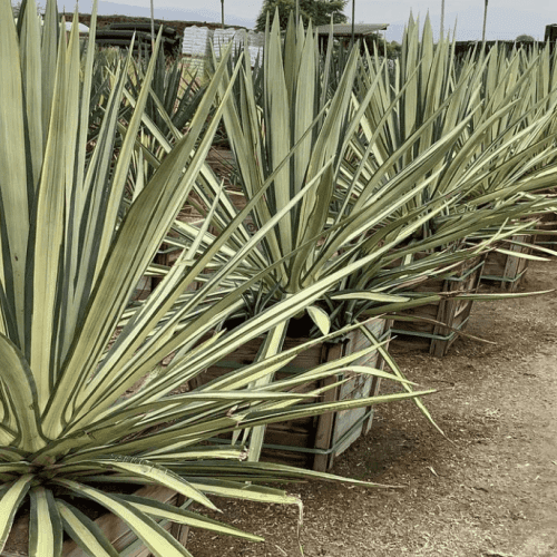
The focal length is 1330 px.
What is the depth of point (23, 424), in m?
3.072
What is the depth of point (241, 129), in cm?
440.1
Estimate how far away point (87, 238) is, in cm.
323.0
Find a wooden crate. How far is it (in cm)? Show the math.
Pixel: (324, 427)
Opposite edges: (224, 440), (387, 335)
Apparent size = √((387 − 224)² + (440 − 335)²) = 194 px
Actual size ≈ 63.0 cm
Distance = focal length × actual size ÷ apparent size = 1330 × 63.0 ÷ 194 = 431.9 cm
